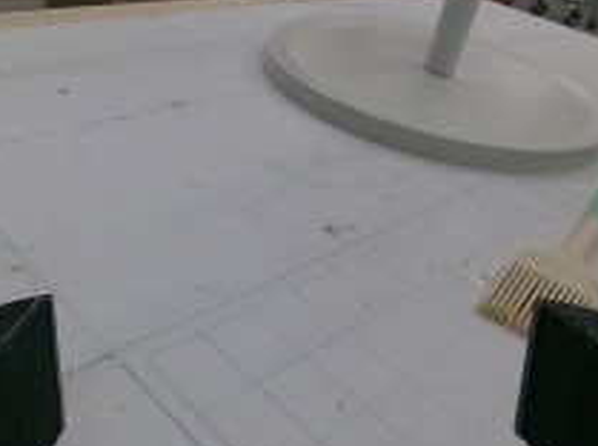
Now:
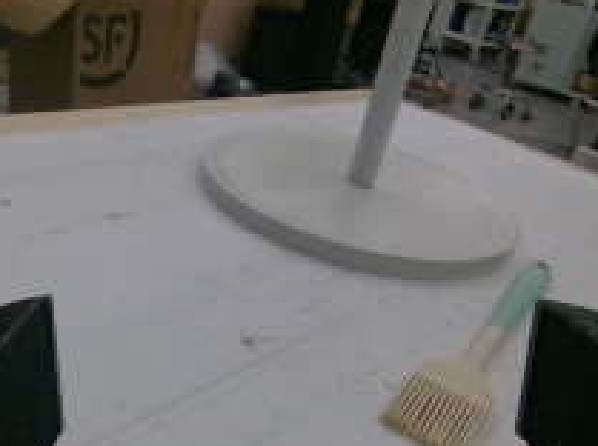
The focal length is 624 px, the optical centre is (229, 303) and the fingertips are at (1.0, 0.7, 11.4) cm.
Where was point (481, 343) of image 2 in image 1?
[582, 234]
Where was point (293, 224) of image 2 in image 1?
[371, 113]
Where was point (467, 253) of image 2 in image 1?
[561, 143]
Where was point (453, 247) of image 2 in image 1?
[544, 138]
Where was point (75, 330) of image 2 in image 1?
[146, 215]
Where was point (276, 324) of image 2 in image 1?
[358, 213]
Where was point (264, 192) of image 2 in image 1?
[338, 81]
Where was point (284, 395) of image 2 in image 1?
[374, 284]
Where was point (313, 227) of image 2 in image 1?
[392, 116]
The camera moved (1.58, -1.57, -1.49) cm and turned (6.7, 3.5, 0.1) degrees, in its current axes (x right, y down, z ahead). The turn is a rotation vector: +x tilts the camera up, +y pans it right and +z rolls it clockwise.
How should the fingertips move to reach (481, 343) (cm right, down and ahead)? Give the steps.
Same point in image 1: (582, 234)
Lens distortion: small
Corrected for the turn = (582, 234) rotated by (-6.7, -3.5, -0.1) degrees = (531, 308)
Parallax in x = 531 - 481 = 50 px
Pixels from centre = 531 - 229 = 302 px
Depth = (focal length * move right - pixels from centre * move ahead) / parallax = (624 * 1.58 - 302 * (-1.49)) / 50 = (985.92 - (-449.98)) / 50 = 1435.9 / 50 = 28.7 cm
Right of the camera = (x - centre x) * depth / focal length = (481 - 229) * 28.7 / 624 = 11.6 cm
Down from the camera = (y - centre y) * depth / focal length = (343 - 303) * 28.7 / 624 = 1.8 cm
Offset = (right, down, depth) - fingertips = (11.6, 1.8, 28.7) - (1.0, 0.7, 11.4) = (10.6, 1.1, 17.3) cm
Would the fingertips close on that exact spot? no
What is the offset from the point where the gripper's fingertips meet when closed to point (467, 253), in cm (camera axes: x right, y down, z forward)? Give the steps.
Same point in image 1: (561, 143)
Lens distortion: small
Corrected for the turn = (561, 143) rotated by (-6.7, -3.5, -0.1) degrees = (507, 222)
Parallax in x = 507 - 467 = 40 px
Pixels from centre = 507 - 229 = 278 px
Depth = (focal length * move right - pixels from centre * move ahead) / parallax = (624 * 1.58 - 278 * (-1.49)) / 40 = (985.92 - (-414.22)) / 40 = 1400.14 / 40 = 35.0 cm
Right of the camera = (x - centre x) * depth / focal length = (467 - 229) * 35.0 / 624 = 13.3 cm
Down from the camera = (y - centre y) * depth / focal length = (253 - 303) * 35.0 / 624 = -2.8 cm
Offset = (right, down, depth) - fingertips = (13.3, -2.8, 35.0) - (1.0, 0.7, 11.4) = (12.3, -3.5, 23.6) cm
Would the fingertips close on that exact spot? no
